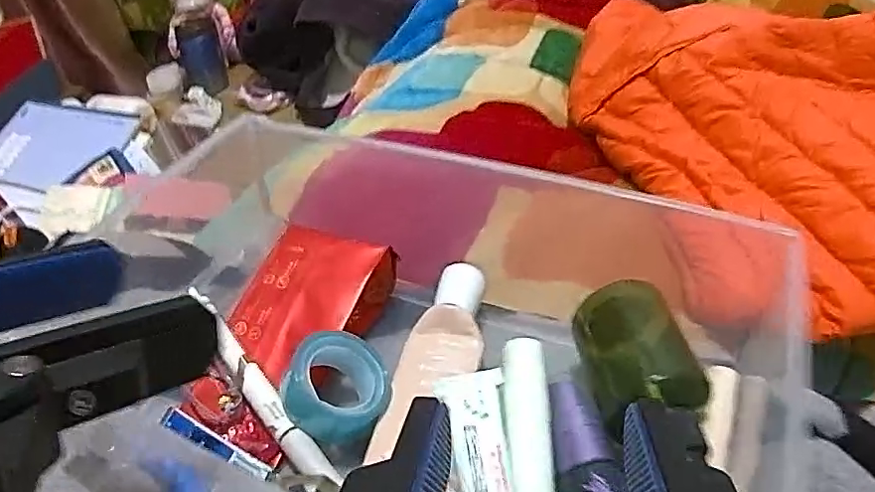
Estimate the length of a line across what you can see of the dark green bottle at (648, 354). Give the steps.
True size ~ 3.9 cm
Opposite edges: (587, 375), (686, 341)
Size in the image = sqrt((686 - 587)**2 + (375 - 341)**2) = 105 px
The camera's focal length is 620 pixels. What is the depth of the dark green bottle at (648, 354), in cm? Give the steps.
Depth = focal length * true size / size in the image = 620 * 3.9 / 105 = 23.0 cm
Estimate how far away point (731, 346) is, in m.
0.251
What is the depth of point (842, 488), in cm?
19.7
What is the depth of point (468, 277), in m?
0.268
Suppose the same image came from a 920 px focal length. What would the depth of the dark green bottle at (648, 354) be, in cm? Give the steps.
Depth = focal length * true size / size in the image = 920 * 3.9 / 105 = 34.2 cm
